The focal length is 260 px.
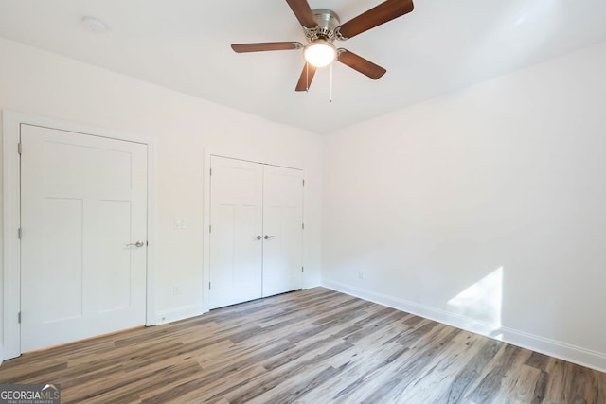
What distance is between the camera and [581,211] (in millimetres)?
2266

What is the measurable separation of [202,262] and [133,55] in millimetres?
2337

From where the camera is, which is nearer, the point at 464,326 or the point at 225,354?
the point at 225,354

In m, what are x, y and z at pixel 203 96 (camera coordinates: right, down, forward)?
(-1.25, -1.32, 3.20)

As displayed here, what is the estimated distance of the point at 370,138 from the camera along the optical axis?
3.92 m

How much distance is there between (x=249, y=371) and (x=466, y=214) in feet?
9.06

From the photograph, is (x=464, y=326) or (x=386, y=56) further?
(x=464, y=326)

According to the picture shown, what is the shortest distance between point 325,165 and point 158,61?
115 inches

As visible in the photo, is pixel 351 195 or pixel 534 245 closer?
pixel 534 245

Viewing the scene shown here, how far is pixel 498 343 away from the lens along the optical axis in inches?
103

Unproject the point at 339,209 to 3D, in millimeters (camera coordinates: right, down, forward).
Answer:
(622, 129, 4367)

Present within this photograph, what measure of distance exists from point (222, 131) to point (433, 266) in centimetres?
324

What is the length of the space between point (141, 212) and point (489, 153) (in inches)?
153

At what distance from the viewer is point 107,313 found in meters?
2.65

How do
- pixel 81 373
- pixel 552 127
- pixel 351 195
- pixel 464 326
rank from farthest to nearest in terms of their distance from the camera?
pixel 351 195
pixel 464 326
pixel 552 127
pixel 81 373

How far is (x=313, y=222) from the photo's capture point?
459cm

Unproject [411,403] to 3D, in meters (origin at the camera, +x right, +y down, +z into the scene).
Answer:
(0.76, 1.42, 1.80)

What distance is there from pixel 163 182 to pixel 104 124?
78 centimetres

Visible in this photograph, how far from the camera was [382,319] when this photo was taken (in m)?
3.18

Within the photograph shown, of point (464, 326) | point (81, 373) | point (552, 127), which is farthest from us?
point (464, 326)

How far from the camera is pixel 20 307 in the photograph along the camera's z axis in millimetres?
2258

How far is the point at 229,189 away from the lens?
3.53 m

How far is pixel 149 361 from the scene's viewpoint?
7.27 feet
